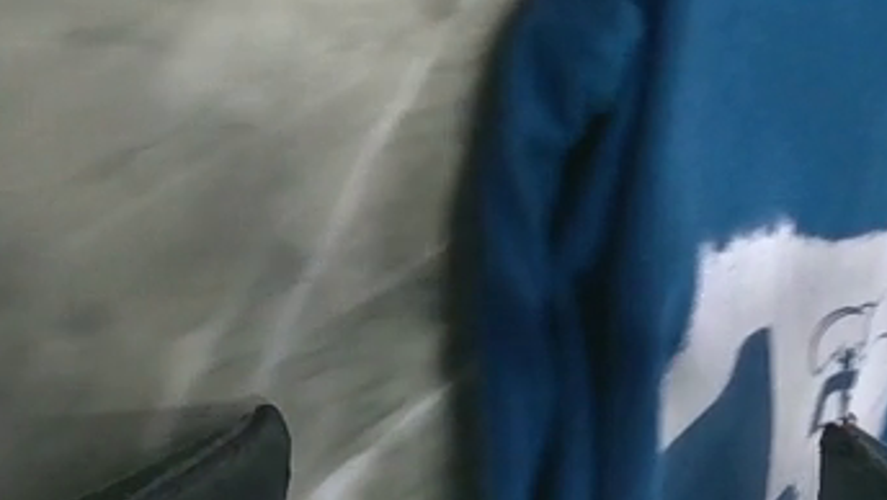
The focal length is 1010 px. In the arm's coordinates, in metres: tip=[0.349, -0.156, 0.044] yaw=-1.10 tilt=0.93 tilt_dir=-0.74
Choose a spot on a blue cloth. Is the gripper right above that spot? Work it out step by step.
Blue cloth: pixel (764, 70)
Going straight down, the gripper lands at: (391, 355)
Offset right in the picture ≈ 0.076 m
Offset up in the picture ≈ 0.033 m
Picture right, in the arm's axes = (cos(yaw), sin(yaw)) = (cos(-1.10), sin(-1.10)) = (0.454, -0.891)
Picture up, in the arm's axes = (-sin(yaw), cos(yaw)) = (0.891, 0.454)
Move = offset right × picture right + offset up × picture up = 0.076 × (0.454, -0.891) + 0.033 × (0.891, 0.454) = (0.064, -0.053) m
Target = tip + move = (0.349, -0.156) + (0.064, -0.053) = (0.413, -0.209) m
Distance to move = √(0.064² + (-0.053)²) = 0.083 m
Lined up (within 0.02 m)? 0.083 ≥ 0.02, so no
